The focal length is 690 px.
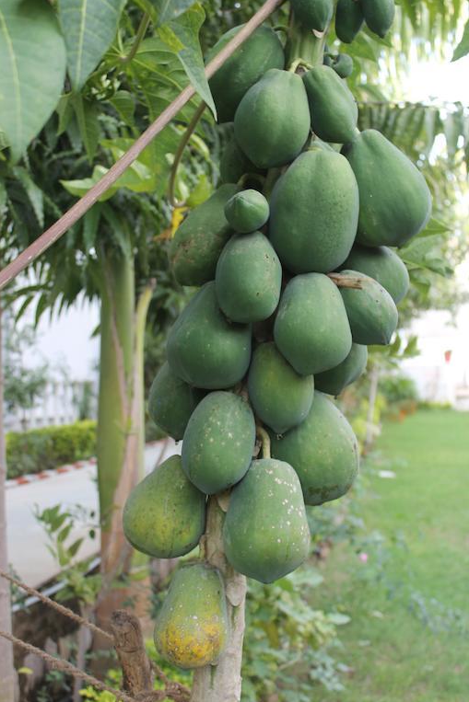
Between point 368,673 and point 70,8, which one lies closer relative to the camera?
point 70,8

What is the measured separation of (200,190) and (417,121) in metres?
1.04

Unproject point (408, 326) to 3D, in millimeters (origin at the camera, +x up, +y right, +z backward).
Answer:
(440, 3077, -12221)

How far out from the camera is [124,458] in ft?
8.58

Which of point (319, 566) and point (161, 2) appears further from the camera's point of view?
point (319, 566)

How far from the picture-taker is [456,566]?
201 inches

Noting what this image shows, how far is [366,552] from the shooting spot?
388 cm

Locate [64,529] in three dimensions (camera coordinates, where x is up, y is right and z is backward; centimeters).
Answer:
(-62, -59, -239)

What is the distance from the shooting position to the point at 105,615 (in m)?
2.67

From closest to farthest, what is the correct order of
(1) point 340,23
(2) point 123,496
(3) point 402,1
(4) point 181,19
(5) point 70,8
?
(5) point 70,8
(4) point 181,19
(1) point 340,23
(3) point 402,1
(2) point 123,496

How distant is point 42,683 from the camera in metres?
2.61

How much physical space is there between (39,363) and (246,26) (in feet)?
32.0

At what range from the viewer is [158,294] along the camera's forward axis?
3232 millimetres

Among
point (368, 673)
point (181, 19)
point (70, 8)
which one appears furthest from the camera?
point (368, 673)

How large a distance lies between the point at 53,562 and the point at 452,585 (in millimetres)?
2603

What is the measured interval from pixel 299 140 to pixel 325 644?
3027 millimetres

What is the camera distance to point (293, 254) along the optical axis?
37.2 inches

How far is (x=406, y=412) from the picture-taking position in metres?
19.8

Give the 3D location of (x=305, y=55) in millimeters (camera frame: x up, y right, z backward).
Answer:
(438, 105, -1025)

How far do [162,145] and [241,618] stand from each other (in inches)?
35.1

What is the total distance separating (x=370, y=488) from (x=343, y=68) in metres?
6.43

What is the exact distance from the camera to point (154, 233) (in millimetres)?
2395
